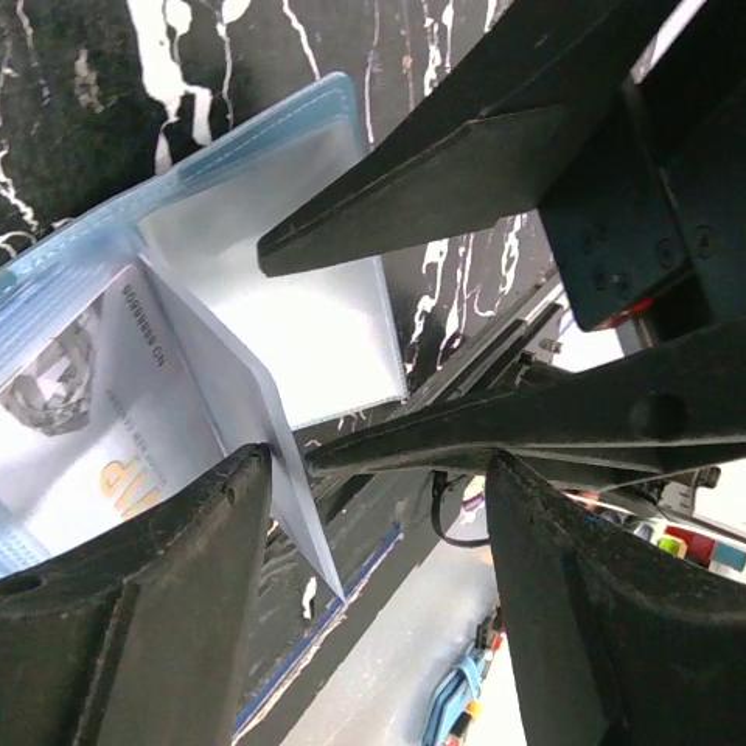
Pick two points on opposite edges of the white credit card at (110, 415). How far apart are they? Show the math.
Real size ≈ 5.2 cm
Edge pixels: (7, 505), (181, 355)
Size in pixels = √((181 - 7)² + (505 - 355)²) = 230 px
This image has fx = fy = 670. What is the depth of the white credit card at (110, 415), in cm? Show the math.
Distance = focal length · real size / size in pixels = 670 · 5.2 / 230 = 15.1 cm
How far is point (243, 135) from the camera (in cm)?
16.9
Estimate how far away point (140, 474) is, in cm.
16.7
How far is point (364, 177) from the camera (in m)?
0.144
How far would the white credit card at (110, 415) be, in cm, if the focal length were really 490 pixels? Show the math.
Distance = focal length · real size / size in pixels = 490 · 5.2 / 230 = 11.1 cm
